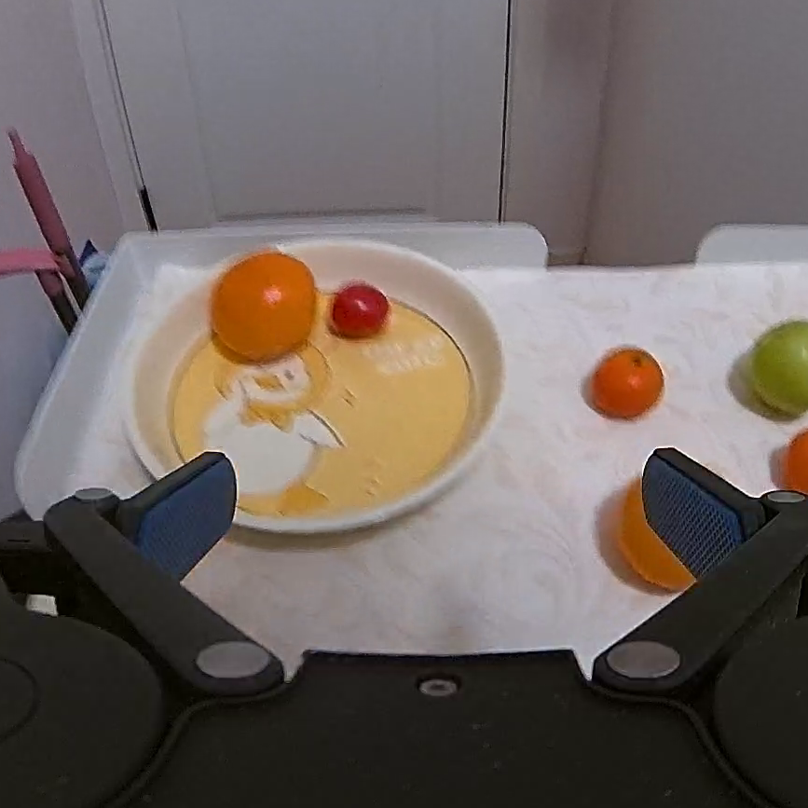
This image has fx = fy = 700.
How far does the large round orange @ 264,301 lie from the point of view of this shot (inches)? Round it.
~14 in

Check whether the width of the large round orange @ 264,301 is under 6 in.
yes

